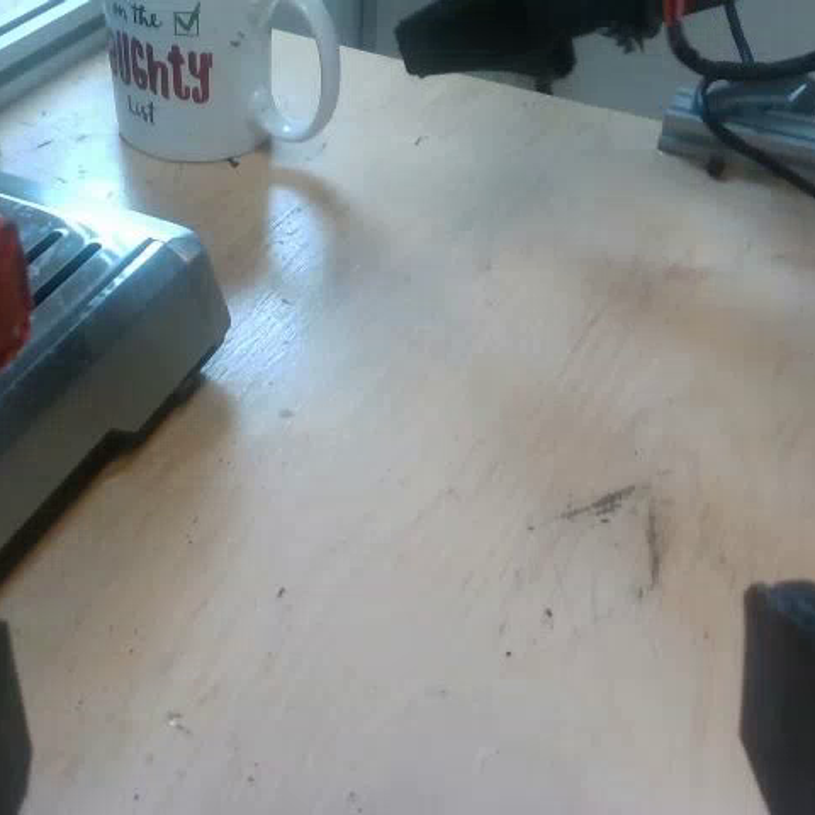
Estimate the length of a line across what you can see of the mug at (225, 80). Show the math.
Physical size: about 11.2 cm
Endpoints: (112, 80), (338, 80)
Size in the image = 338 - 112 = 226 px
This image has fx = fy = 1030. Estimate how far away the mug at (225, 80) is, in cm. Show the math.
Distance = focal length * physical size / size in the image = 1030 * 11.2 / 226 = 51.0 cm
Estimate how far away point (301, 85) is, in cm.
59.1
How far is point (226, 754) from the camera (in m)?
0.283
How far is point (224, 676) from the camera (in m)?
0.301
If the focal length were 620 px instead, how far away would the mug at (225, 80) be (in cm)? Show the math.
Distance = focal length * physical size / size in the image = 620 * 11.2 / 226 = 30.7 cm
